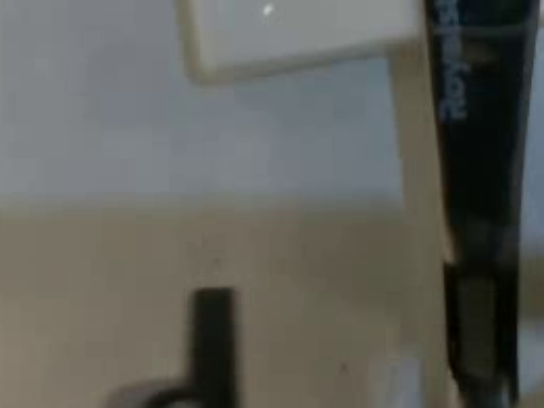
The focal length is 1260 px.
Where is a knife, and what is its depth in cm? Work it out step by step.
Pixel: (476, 1)
Endpoints: (433, 87), (531, 84)
Size in pixels = √((531 - 433)² + (87 - 84)²) = 98 px
Physical size ≈ 1.5 cm
Distance = focal length × physical size / size in pixels = 1260 × 1.5 / 98 = 19.3 cm
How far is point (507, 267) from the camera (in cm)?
19.7
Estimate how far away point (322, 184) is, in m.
0.213
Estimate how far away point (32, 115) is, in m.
0.220
